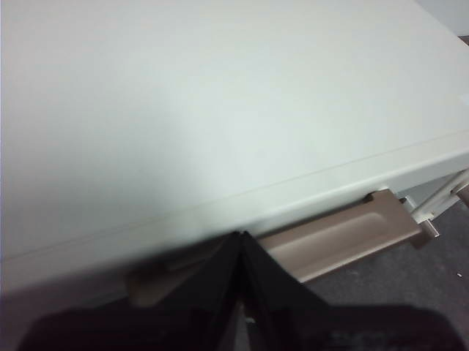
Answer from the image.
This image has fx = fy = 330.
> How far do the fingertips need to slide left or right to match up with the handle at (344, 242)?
1.8 inches right
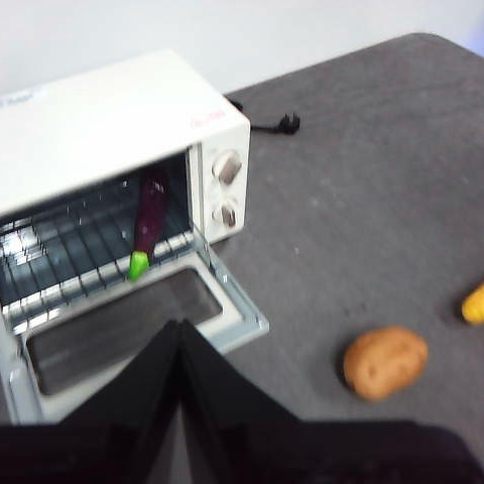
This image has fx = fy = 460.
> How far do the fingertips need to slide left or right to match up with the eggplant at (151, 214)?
1.3 inches left
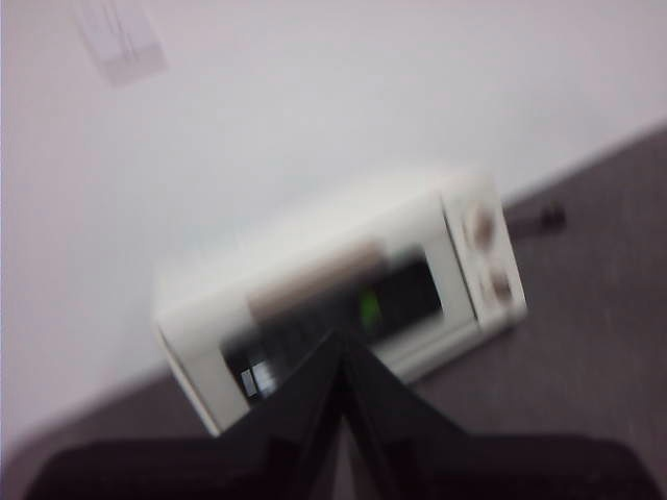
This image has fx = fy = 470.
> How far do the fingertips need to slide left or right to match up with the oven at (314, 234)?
1.1 inches left
